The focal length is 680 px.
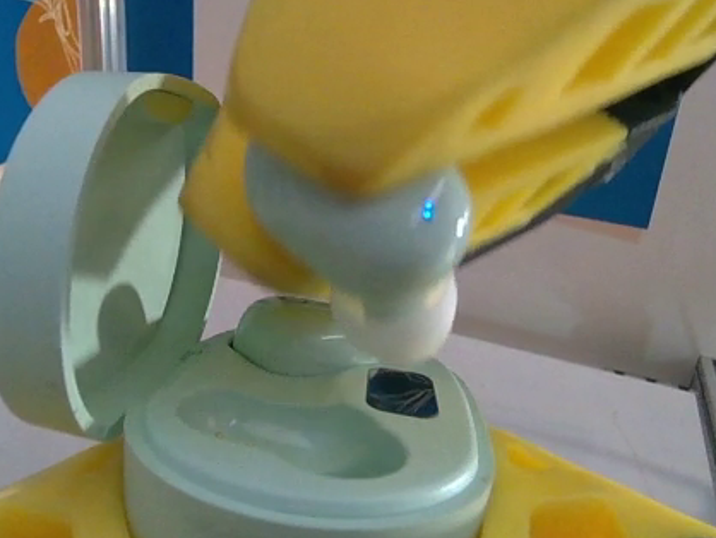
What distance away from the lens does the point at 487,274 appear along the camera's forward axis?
77.0 centimetres

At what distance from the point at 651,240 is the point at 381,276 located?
707 mm

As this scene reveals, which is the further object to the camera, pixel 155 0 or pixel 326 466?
pixel 155 0

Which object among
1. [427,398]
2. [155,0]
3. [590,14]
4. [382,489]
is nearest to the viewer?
[590,14]

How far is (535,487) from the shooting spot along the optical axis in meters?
0.078

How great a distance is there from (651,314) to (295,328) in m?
0.713

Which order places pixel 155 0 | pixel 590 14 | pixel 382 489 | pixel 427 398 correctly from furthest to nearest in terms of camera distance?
pixel 155 0 > pixel 427 398 > pixel 382 489 > pixel 590 14

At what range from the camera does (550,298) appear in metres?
0.756

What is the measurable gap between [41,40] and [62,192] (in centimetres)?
78.1

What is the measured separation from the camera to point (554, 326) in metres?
0.767

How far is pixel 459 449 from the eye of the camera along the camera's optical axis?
0.076 metres

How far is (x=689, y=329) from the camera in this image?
2.370 feet

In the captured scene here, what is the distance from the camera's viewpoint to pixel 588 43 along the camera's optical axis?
4.9 centimetres

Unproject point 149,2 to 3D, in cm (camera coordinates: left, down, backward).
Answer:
(25.2, -32.3, -77.8)

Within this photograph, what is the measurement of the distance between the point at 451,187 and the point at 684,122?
67.7cm

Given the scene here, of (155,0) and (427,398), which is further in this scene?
(155,0)

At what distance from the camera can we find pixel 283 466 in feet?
0.223

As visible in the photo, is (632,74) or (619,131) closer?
(632,74)

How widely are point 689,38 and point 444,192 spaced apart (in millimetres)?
30

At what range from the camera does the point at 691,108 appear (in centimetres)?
64.1

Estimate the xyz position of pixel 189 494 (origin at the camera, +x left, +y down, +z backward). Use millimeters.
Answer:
(16, 21, -64)

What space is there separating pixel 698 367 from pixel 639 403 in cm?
12.9

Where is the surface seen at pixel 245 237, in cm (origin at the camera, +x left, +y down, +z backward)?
(1.0, -0.3, -6.1)
